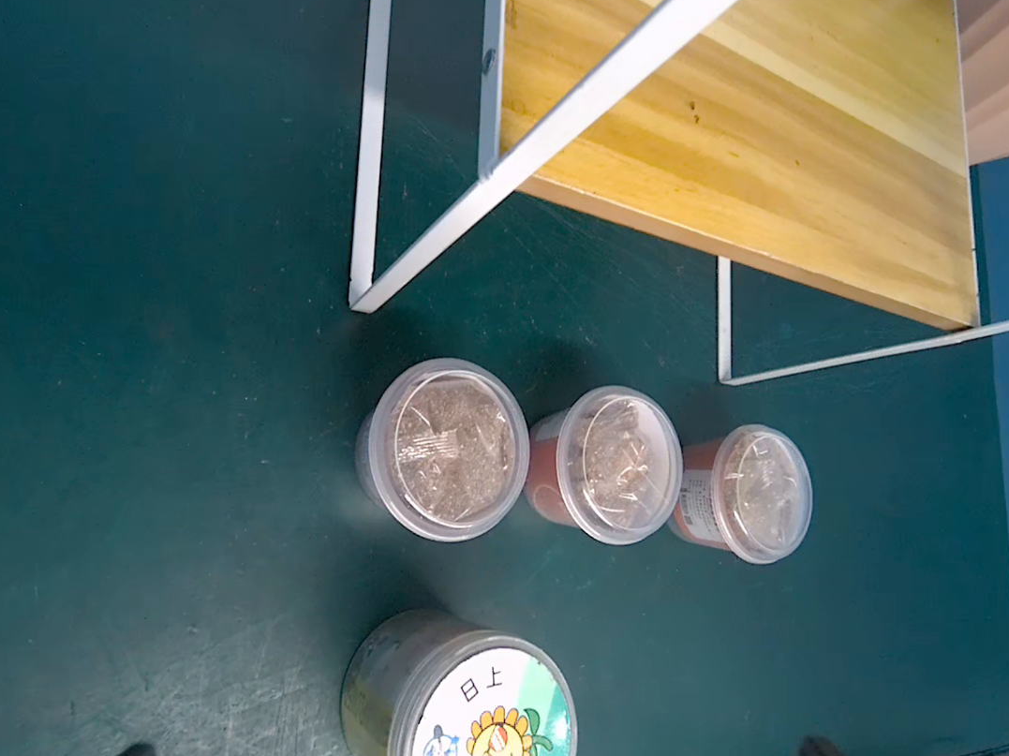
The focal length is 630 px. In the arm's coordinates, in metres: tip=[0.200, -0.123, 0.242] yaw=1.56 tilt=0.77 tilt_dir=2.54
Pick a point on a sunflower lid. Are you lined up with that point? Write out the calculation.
Sunflower lid: pixel (492, 753)
Where the gripper would land, going straight down: (244, 571)
Offset right in the image ≈ 0.085 m
Offset up in the image ≈ -0.062 m
Image right, in the arm's axes = (cos(yaw), sin(yaw)) = (cos(1.56), sin(1.56)) = (0.011, 1.000)
Image up, in the arm's axes = (-sin(yaw), cos(yaw)) = (-1.000, 0.011)
Move = offset right × image right + offset up × image up = 0.085 × (0.011, 1.000) + (-0.062) × (-1.000, 0.011) = (0.063, 0.084) m
New position = tip + move = (0.200, -0.123) + (0.063, 0.084) = (0.263, -0.039) m
Length of the move = √(0.063² + 0.084²) = 0.105 m
Lined up (within 0.02 m)? 0.105 ≥ 0.02, so no
